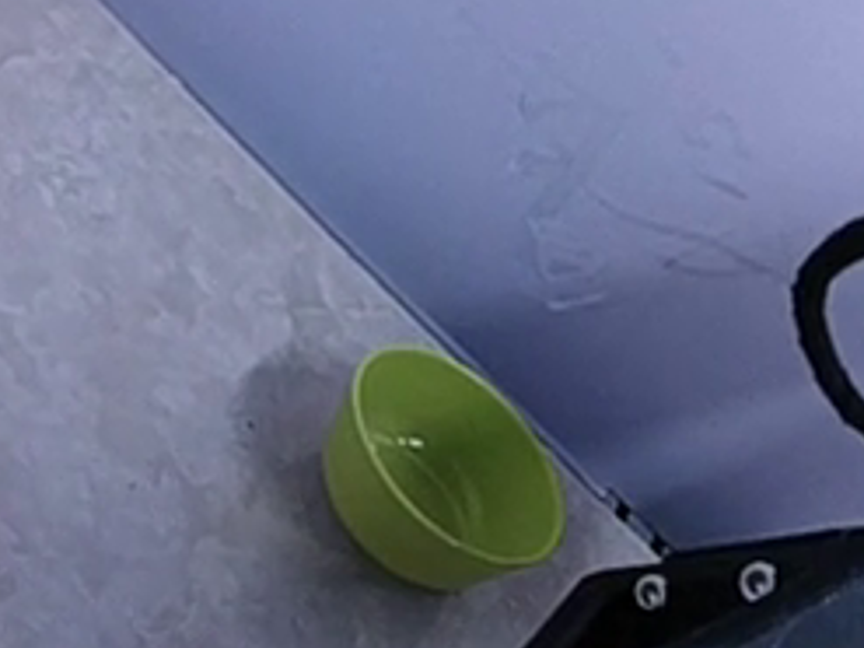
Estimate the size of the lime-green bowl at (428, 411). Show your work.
True size ≈ 10.5 cm
Opposite edges: (351, 391), (524, 565)
Size in the image = √((524 − 351)² + (565 − 391)²) = 245 px
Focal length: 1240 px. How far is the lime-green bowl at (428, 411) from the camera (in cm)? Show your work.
Depth = focal length × true size / size in the image = 1240 × 10.5 / 245 = 53.1 cm
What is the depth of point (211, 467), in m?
0.477
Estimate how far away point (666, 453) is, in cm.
76.0
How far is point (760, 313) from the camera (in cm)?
71.2
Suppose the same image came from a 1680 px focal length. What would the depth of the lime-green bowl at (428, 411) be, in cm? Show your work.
Depth = focal length × true size / size in the image = 1680 × 10.5 / 245 = 72.0 cm
